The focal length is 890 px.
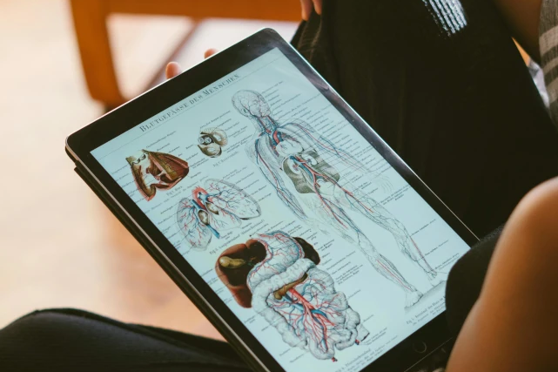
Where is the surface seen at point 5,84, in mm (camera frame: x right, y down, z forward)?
(-613, -228, 2086)

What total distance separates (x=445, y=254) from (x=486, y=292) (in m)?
0.20

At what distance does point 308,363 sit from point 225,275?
0.09 meters

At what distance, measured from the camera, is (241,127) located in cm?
76

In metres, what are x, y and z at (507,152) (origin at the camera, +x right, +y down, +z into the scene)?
(0.22, -0.03, 0.85)

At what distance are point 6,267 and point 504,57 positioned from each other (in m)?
1.11

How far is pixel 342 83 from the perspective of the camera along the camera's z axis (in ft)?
3.13

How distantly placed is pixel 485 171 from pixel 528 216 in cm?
37

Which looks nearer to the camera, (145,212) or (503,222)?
(145,212)

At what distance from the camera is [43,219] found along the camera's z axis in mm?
1749

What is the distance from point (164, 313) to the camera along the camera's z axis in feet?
5.14

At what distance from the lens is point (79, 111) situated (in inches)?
78.8

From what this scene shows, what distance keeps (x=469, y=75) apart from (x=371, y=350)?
0.31 meters

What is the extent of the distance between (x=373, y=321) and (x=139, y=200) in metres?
0.21

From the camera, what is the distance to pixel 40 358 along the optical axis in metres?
0.82

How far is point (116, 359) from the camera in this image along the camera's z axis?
0.83 meters

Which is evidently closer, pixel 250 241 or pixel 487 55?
pixel 250 241

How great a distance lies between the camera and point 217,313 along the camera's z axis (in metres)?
0.67

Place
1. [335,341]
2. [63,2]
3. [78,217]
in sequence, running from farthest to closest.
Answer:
[63,2] > [78,217] > [335,341]

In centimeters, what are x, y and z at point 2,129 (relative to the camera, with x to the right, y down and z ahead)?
(-59, -12, 196)

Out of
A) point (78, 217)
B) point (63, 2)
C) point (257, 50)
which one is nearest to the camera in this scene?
point (257, 50)

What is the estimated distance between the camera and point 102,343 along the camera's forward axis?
2.78 ft

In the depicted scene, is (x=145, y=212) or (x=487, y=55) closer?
(x=145, y=212)
